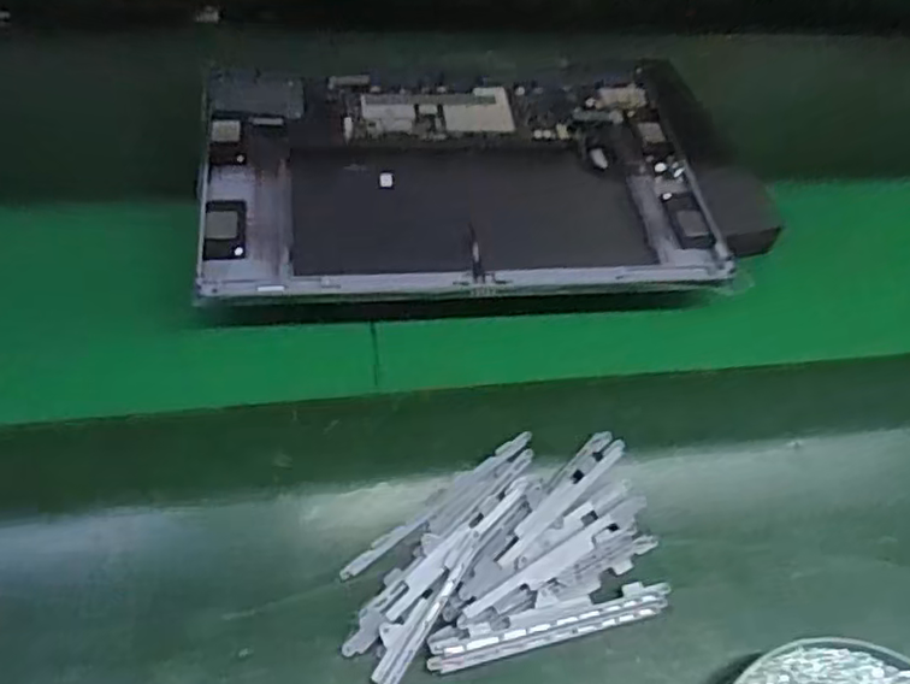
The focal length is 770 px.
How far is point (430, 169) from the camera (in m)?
0.398
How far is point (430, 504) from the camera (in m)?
0.307
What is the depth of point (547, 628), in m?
0.283
